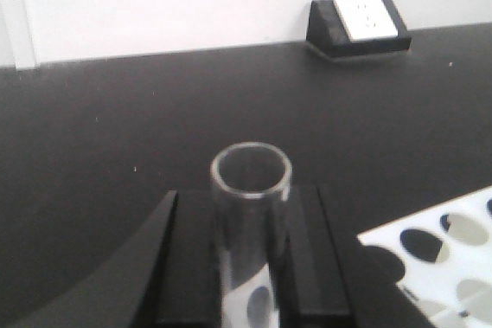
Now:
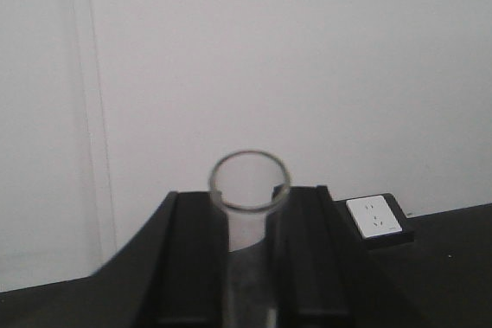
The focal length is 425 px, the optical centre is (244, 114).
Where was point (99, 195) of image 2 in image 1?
out of view
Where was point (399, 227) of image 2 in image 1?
[394, 31]
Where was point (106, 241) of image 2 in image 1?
[13, 18]
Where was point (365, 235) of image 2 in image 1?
[353, 37]
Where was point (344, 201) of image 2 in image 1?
out of view
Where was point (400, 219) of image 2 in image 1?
[397, 24]
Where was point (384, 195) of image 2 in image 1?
out of view
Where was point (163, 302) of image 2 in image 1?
on the gripper
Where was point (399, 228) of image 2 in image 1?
[395, 33]
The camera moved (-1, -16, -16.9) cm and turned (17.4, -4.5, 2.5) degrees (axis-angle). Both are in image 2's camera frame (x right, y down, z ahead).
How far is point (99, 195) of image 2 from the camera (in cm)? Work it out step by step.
In image 1: out of view, so can't triangulate
Estimated depth ≈ 72.9 cm
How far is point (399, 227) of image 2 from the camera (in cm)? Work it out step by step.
In image 1: (394, 31)
Lens distortion: small
Corrected for the turn = (394, 31) rotated by (-17.4, 4.5, -2.5) degrees = (429, 153)
Disparity in y = 153 − 227 = -74 px
Pixels from centre = 153 − 114 = 39 px
Depth = (focal length × move down − pixels from centre × move ahead) ÷ disparity = (425 × (-16) − 39 × (-16.9)) ÷ (-74) = (-6800 − (-659.1)) ÷ (-74) = -6140.9 ÷ (-74) = 83.0 cm
